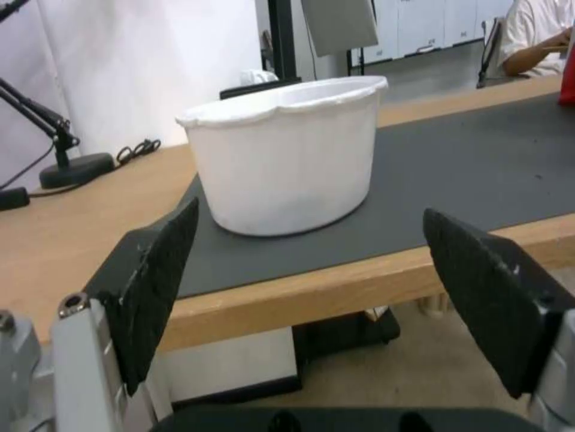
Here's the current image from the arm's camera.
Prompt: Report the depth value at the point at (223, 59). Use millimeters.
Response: about 809 millimeters

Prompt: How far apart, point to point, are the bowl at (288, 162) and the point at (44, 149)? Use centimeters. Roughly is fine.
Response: about 84 centimeters

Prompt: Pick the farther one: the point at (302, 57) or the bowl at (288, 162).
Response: the point at (302, 57)

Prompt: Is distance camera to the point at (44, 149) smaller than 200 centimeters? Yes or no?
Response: yes

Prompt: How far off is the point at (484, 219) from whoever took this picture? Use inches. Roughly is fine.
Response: about 11 inches

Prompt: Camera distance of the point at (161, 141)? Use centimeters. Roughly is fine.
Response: about 85 centimeters

